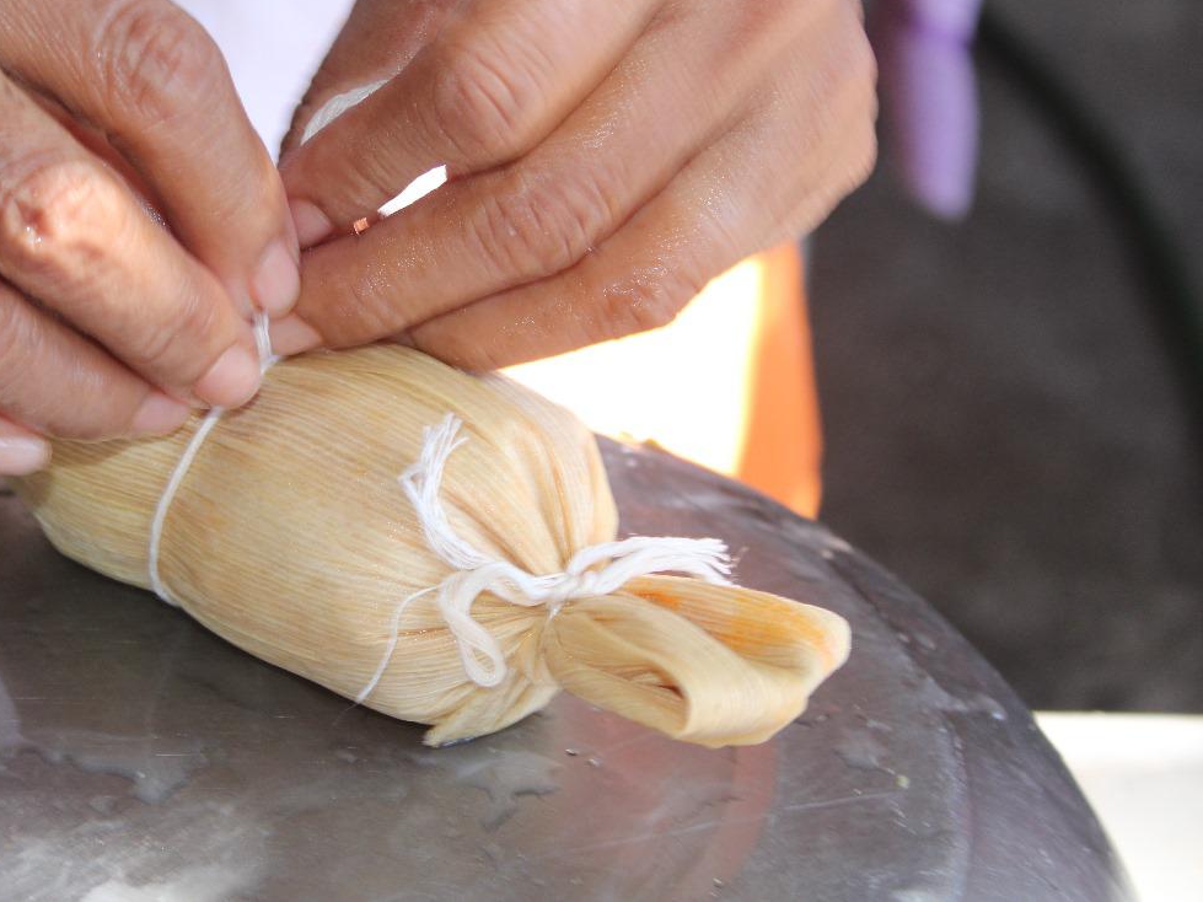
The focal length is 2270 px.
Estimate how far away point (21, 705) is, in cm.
32.4
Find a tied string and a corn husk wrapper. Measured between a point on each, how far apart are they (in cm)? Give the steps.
Tied string: at (521, 581), depth ≈ 32.3 cm
Corn husk wrapper: at (365, 548), depth ≈ 33.2 cm
Difference in the image plane ≈ 2.3 cm
Depth difference = 33.2 − 32.3 = 0.9 cm
Total distance = √(difference in the image plane² + depth difference²) = √(2.3² + 0.9²) = 2.5 cm
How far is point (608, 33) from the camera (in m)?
0.32
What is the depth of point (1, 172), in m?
0.30
